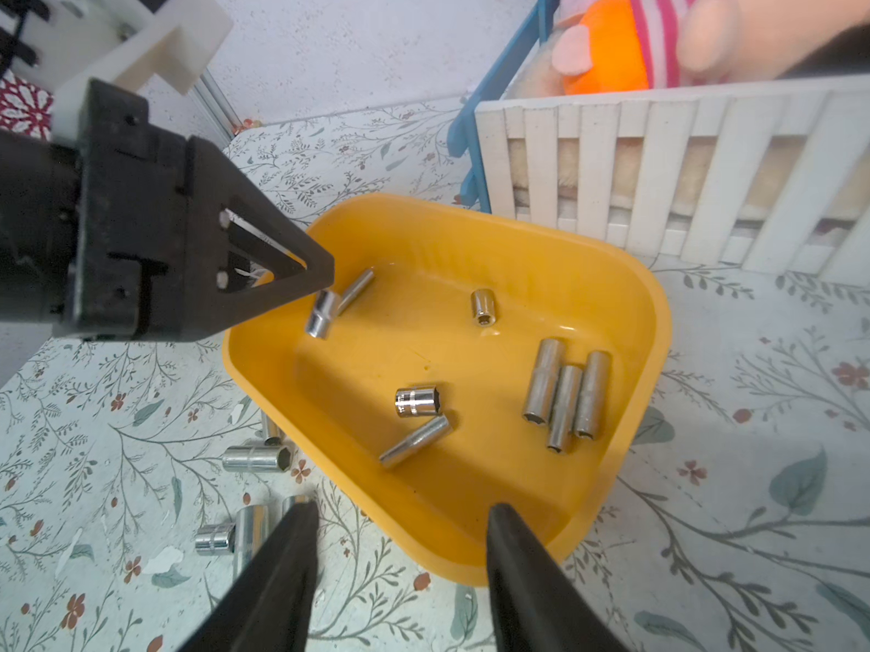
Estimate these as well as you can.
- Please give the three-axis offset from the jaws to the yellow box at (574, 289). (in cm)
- 10.2 cm to the right, 0.4 cm up and 14.0 cm forward
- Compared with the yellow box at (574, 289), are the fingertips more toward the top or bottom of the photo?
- bottom
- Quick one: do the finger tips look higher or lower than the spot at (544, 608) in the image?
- higher
